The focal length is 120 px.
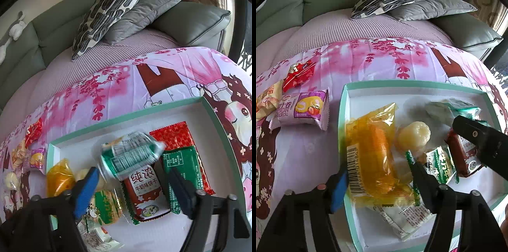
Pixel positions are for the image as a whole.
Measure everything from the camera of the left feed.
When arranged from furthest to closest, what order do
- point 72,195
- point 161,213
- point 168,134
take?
point 168,134
point 161,213
point 72,195

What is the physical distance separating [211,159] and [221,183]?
1.54 inches

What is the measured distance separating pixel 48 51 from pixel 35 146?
2.645 feet

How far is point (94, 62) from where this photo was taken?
357 millimetres

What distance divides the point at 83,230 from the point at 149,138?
17.0 cm

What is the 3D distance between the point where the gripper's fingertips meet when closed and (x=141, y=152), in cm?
2.7

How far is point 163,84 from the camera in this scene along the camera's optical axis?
23.0cm

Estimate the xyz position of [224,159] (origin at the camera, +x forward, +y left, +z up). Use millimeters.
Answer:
(125, -142, -46)

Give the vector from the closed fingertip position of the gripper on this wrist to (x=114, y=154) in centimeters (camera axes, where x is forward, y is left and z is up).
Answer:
(2.8, 2.4, 1.0)

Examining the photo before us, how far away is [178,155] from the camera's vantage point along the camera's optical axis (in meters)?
0.122

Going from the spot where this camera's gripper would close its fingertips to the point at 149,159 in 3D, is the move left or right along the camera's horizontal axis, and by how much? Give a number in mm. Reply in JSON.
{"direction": "right", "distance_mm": 20}

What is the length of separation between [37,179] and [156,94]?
1.082ft

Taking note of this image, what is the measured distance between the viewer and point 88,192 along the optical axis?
77 mm

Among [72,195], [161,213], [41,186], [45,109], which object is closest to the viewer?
[72,195]

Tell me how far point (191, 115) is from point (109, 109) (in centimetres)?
15.3

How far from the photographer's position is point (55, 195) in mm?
129

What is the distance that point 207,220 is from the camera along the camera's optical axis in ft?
0.119

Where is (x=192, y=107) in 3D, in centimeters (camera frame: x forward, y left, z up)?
(17.4, -10.9, 3.3)

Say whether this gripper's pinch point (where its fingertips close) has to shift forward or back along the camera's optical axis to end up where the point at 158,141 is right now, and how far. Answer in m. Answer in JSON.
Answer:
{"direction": "forward", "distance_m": 0.026}

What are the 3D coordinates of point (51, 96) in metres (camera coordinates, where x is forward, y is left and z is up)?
(0.356, 0.266, 0.111)

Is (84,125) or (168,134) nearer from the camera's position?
(168,134)

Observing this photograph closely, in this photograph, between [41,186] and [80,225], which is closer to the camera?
[80,225]

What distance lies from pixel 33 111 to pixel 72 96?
21.4cm

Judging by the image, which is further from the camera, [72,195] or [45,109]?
[45,109]

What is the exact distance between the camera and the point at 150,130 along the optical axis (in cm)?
18.7

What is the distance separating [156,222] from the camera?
0.387ft

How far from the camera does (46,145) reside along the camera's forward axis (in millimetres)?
234
